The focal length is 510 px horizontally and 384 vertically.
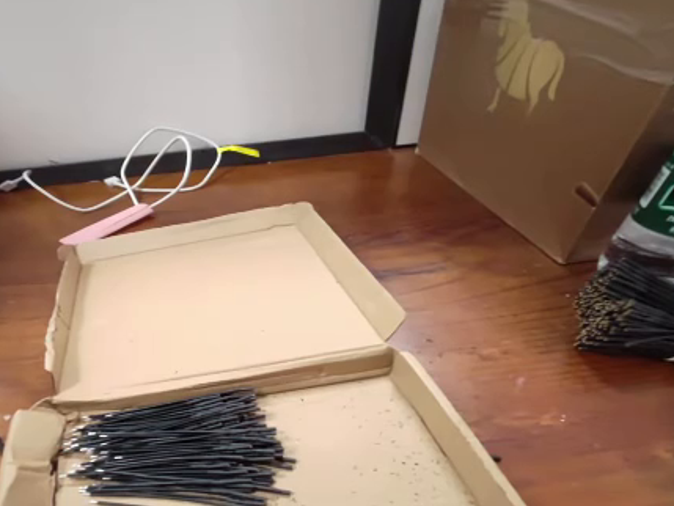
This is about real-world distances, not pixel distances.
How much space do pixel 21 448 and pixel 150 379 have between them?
0.085 m

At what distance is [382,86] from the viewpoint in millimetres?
642

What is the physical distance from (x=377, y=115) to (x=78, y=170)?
1.200 feet

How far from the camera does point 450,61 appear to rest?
1.931 feet

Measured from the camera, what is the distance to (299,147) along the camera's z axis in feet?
2.169

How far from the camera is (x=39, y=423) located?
0.232 metres

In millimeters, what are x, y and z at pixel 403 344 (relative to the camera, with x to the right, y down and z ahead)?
(43, 81, 343)

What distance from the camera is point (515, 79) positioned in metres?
0.492

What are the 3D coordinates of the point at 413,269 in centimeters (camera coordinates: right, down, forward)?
(5.7, 2.1, 43.1)

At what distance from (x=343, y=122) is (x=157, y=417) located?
534mm

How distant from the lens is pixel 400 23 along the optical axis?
1.982 ft

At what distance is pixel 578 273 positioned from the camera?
17.24 inches

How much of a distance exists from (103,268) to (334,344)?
0.223 metres

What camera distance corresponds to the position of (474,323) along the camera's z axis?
0.372 m

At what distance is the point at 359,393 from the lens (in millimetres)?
293

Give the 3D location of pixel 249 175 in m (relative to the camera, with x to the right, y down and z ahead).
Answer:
(-0.106, -0.117, 0.613)
